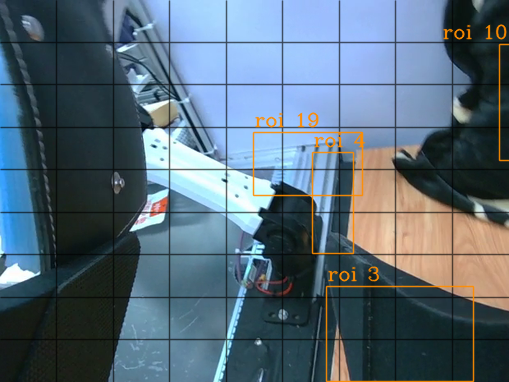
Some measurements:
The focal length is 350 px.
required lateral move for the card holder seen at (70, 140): left
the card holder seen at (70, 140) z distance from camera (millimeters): 110
